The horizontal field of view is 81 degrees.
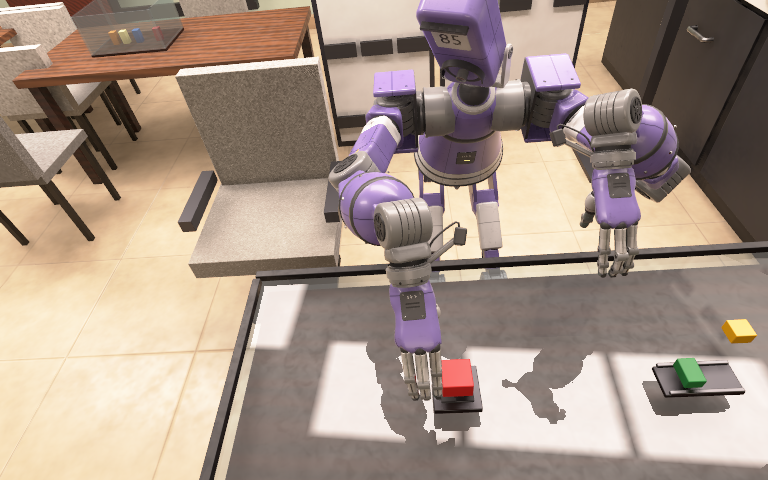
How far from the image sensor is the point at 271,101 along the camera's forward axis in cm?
162.9

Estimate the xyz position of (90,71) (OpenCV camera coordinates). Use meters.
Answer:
(-1.584, -0.909, 2.440)

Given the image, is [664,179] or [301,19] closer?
[664,179]

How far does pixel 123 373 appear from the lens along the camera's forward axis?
1951 mm

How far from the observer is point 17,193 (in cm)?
299.7

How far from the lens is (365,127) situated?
1060 mm

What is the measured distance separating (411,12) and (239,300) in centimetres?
175.0

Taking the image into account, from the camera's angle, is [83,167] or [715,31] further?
[83,167]

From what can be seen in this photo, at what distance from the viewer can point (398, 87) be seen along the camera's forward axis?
3.481 ft

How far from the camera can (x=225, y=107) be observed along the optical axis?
5.401ft

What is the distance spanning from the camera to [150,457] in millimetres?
1685

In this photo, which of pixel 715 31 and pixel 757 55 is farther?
pixel 715 31

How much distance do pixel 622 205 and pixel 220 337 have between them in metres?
1.802

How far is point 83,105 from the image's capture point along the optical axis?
9.164 feet

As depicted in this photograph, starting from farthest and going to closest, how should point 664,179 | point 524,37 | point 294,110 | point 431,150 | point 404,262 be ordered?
point 524,37 > point 294,110 > point 431,150 > point 664,179 > point 404,262

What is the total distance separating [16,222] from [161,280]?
124.3 centimetres

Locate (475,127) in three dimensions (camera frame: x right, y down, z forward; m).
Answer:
(0.226, -0.278, 1.117)

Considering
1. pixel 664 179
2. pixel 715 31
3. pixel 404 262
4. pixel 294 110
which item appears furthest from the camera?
pixel 715 31

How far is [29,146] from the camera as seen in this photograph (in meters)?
2.450

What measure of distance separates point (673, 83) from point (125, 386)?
10.571 ft

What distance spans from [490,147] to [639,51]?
2372mm

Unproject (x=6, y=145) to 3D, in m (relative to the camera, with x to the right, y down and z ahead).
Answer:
(-1.725, -0.432, 2.067)

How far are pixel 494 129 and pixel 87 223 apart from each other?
102.08 inches
